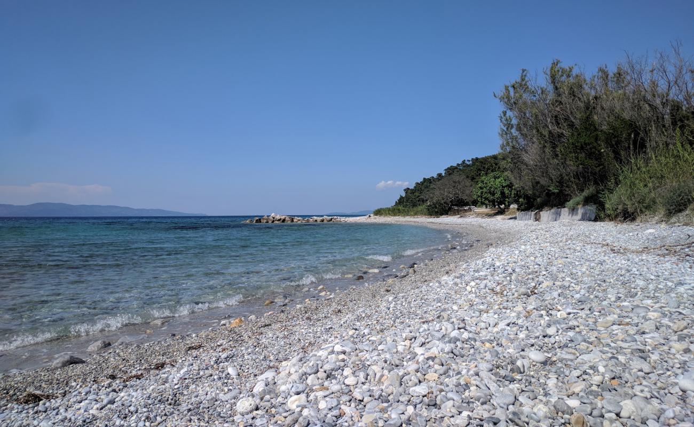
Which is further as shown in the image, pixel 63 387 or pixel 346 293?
pixel 346 293

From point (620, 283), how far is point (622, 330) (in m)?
2.14

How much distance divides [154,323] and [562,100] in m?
21.9

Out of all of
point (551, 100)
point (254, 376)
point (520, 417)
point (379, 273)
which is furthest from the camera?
point (551, 100)

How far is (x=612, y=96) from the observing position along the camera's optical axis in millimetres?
17016

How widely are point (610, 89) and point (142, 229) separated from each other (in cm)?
4486

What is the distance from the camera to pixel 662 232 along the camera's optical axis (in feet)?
32.1

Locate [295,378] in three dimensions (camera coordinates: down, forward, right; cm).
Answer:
(165, 349, -51)

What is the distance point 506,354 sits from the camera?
3369 mm

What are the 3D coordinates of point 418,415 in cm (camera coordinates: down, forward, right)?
(153, 264, 54)

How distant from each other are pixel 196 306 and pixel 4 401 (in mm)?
4050

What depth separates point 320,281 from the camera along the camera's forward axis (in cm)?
1045

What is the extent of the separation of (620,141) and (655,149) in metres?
1.41

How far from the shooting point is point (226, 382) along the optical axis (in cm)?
377

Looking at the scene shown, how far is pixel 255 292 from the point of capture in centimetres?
902

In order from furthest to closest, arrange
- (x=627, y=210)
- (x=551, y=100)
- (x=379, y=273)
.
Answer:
(x=551, y=100) → (x=627, y=210) → (x=379, y=273)

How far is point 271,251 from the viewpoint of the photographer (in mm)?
17734

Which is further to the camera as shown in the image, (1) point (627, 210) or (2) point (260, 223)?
(2) point (260, 223)

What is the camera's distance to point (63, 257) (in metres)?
15.2

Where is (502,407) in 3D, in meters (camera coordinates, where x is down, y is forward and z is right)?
(1.44, 2.59, 1.16)

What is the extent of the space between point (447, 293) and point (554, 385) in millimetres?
3340

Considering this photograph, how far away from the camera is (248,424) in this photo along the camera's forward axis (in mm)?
2904

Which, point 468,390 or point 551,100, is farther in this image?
point 551,100
